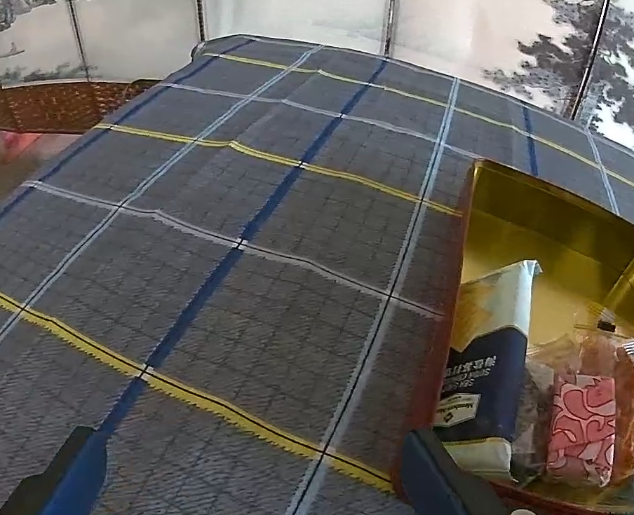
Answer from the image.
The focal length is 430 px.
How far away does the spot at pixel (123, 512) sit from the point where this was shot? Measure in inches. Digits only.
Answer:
6.0
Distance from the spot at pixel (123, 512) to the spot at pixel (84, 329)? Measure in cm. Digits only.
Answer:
11.3
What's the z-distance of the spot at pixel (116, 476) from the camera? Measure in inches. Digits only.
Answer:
6.5
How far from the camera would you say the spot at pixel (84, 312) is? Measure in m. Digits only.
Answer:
0.232
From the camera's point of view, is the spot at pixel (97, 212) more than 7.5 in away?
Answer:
yes
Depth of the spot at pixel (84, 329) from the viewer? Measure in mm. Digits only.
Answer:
223
